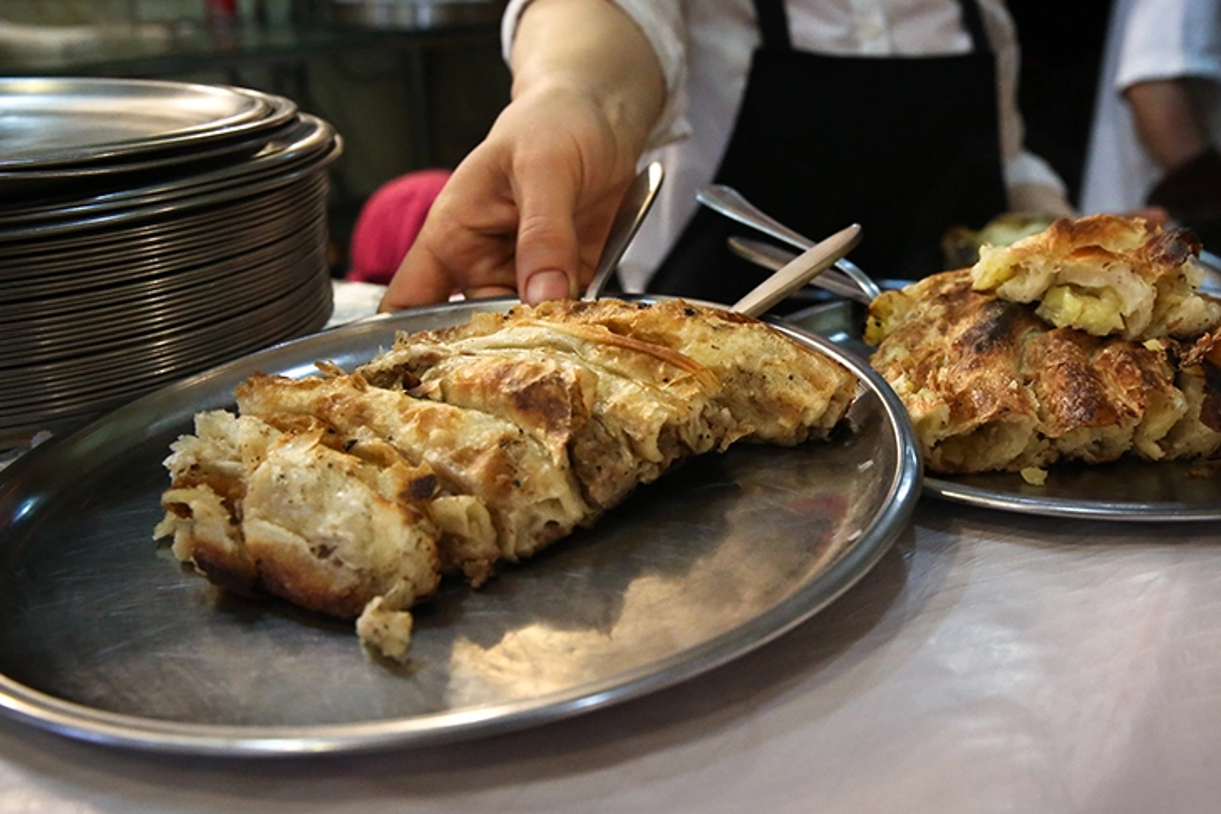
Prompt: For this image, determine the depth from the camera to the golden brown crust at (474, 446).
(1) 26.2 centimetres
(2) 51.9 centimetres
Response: (2) 51.9 centimetres

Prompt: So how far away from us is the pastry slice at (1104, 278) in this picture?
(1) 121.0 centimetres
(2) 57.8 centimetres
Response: (2) 57.8 centimetres

